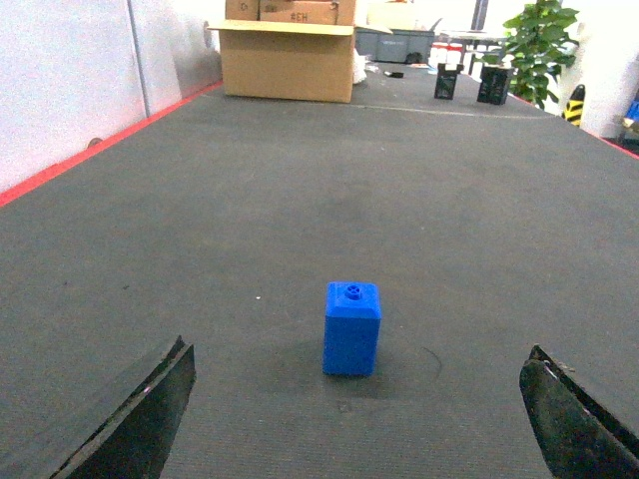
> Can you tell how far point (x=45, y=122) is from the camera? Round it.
76 cm
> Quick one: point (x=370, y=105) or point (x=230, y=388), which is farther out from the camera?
point (x=370, y=105)
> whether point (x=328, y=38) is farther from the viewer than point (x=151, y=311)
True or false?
true
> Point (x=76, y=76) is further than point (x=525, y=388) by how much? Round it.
73 cm
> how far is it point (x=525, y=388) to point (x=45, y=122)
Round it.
92 cm
